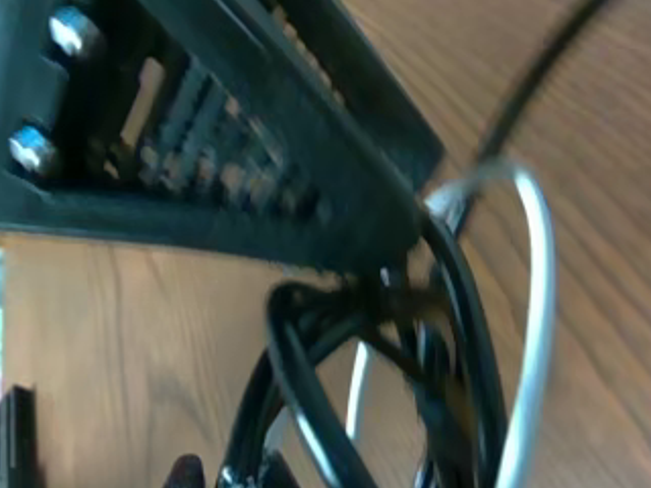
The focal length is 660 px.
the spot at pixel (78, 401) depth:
552 mm
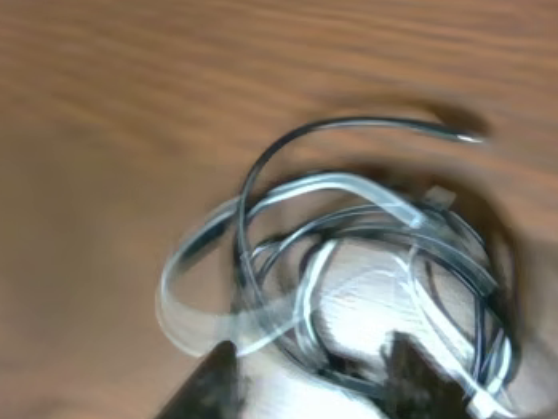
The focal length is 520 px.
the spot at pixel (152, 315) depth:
337 mm
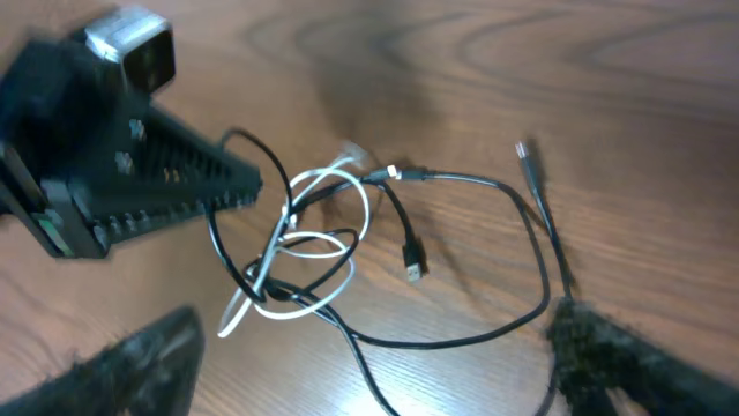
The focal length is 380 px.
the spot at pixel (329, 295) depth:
366 mm
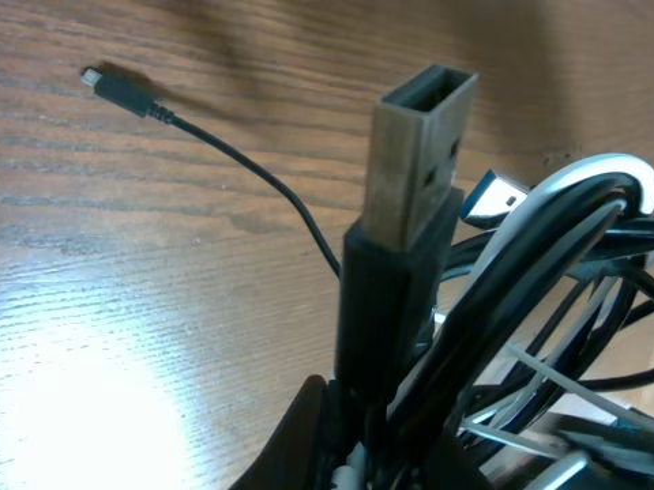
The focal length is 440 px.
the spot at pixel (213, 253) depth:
248 mm
